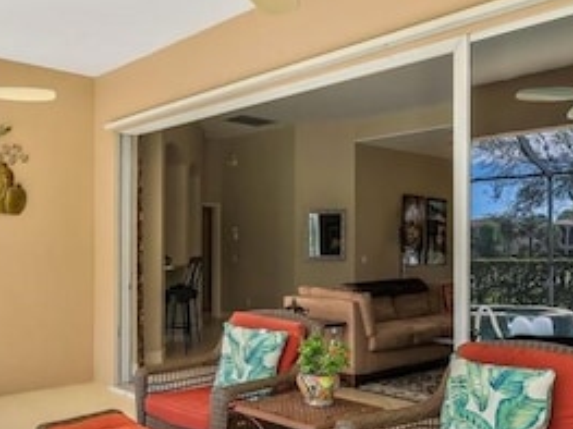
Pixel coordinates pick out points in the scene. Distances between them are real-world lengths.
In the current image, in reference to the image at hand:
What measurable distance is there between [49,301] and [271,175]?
4.45m

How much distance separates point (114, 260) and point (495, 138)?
12.2 ft

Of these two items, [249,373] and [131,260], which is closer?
[249,373]

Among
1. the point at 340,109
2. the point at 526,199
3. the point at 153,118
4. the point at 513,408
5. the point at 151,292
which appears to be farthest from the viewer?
the point at 340,109

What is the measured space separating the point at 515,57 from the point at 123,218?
3.76 metres

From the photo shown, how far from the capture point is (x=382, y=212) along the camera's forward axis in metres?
9.32

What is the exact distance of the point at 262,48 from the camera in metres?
4.54

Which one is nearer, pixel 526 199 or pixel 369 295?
pixel 526 199

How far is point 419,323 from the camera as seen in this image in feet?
22.5

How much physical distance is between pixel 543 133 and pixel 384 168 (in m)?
6.11

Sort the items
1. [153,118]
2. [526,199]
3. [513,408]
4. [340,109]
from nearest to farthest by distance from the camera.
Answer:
[513,408] < [526,199] < [153,118] < [340,109]

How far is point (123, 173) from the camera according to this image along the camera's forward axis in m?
6.00

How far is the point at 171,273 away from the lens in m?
8.86

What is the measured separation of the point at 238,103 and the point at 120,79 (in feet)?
5.09

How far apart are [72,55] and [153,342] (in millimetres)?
3020

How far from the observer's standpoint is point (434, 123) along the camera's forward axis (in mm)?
8094

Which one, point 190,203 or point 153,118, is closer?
point 153,118

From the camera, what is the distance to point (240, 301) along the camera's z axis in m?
10.1

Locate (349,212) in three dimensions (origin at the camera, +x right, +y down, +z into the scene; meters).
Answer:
(0.81, -0.01, 8.96)

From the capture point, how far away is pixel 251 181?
988cm

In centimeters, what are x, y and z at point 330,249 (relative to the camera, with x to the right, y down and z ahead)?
(55, 48, 901)

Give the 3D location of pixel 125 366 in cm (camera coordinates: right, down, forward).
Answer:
(-149, 140, 590)

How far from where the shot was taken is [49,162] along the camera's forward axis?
5.85 metres
